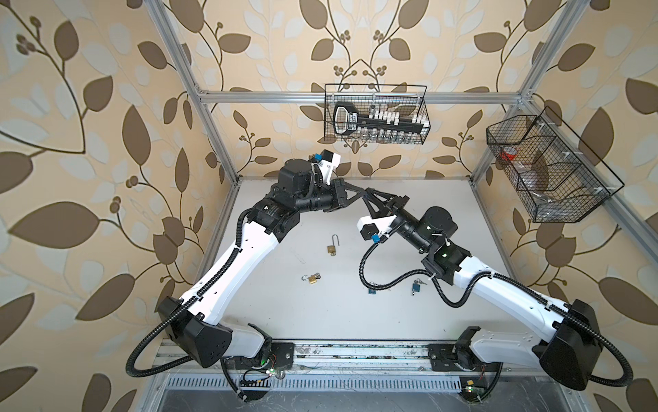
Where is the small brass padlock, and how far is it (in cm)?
(312, 278), 90.6 cm
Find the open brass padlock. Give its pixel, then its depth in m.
(331, 249), 0.984 m
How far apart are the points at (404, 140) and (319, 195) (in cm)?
48.7
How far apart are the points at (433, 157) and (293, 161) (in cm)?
85.4
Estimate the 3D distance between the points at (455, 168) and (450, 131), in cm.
22.9
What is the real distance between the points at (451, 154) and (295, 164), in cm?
89.3
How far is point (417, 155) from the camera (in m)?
1.16
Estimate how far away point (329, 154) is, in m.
0.62
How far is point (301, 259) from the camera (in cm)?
96.2
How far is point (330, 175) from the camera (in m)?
0.60
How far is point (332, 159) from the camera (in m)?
0.62
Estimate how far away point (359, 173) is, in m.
1.25
